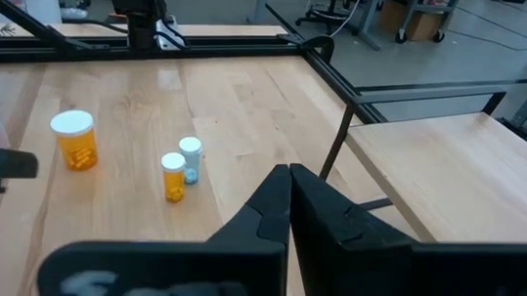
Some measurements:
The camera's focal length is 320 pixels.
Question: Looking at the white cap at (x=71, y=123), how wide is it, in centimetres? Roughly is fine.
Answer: Roughly 5 cm

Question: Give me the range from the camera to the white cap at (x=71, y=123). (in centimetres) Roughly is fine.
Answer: Roughly 37 cm

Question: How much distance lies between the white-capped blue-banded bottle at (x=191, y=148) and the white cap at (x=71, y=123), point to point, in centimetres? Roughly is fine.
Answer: Roughly 14 cm

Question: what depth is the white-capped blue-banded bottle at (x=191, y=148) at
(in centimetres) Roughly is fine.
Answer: Roughly 37 cm

